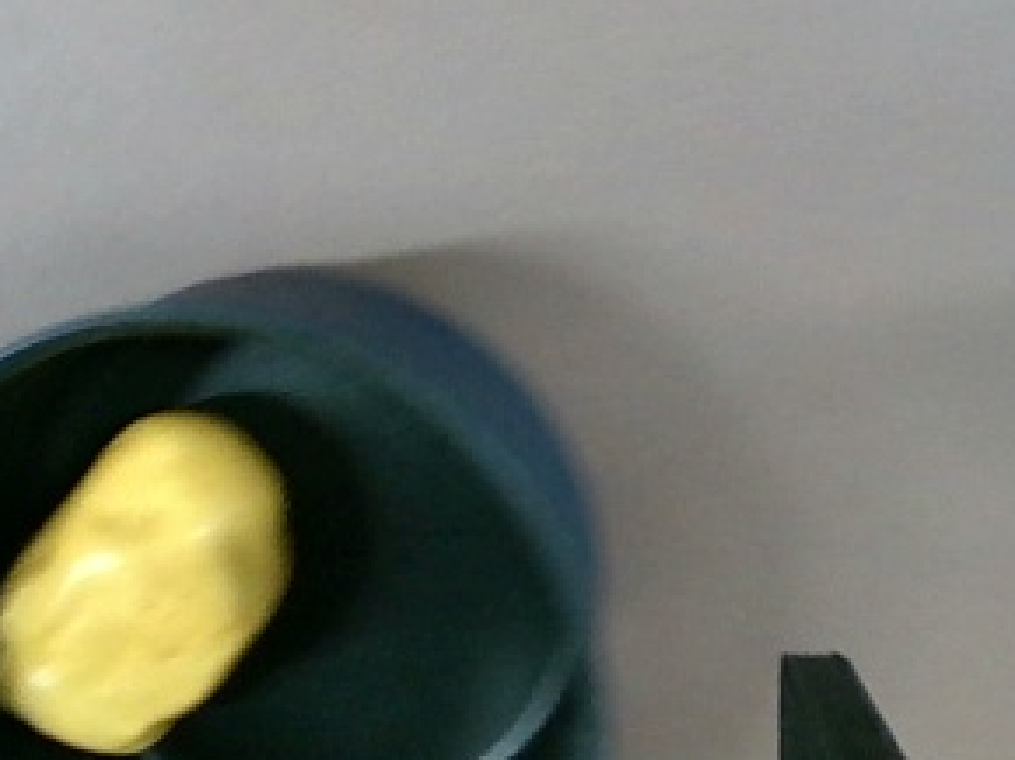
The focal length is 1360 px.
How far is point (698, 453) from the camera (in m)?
0.34
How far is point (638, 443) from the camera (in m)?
0.34
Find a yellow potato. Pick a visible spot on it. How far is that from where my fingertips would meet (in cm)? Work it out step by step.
Where the fingertips would meet: at (381, 681), depth ≈ 16.4 cm
Yellow potato: at (155, 576), depth ≈ 28.4 cm
Forward = object depth − fingertip depth = 28.4 − 16.4 = 12.0 cm
Right of the fingertips ≈ -5.5 cm
Down from the fingertips ≈ 2.2 cm
Distance = √(forward² + right² + down²) = √(12.0² + (-5.5)² + 2.2²) = 13.4 cm
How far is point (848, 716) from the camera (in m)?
0.13
